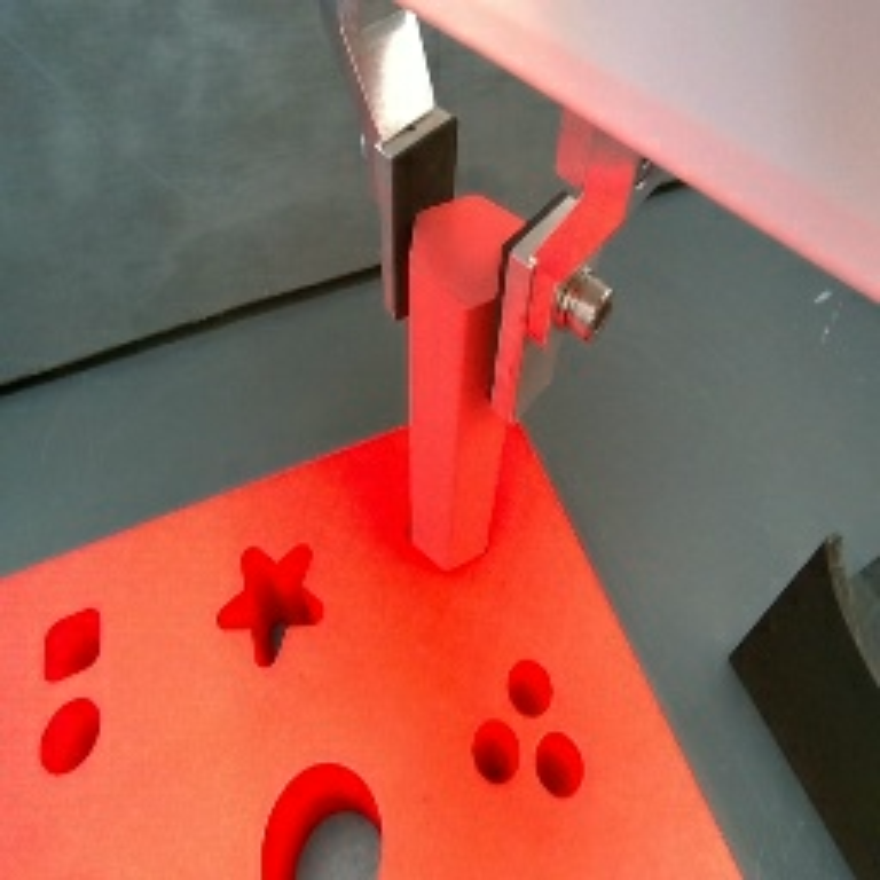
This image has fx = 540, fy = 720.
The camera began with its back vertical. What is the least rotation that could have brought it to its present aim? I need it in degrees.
50

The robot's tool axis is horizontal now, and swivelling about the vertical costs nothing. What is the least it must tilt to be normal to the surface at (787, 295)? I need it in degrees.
90

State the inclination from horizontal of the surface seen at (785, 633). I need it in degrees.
89

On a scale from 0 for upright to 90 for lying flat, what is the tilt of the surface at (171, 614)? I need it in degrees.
90

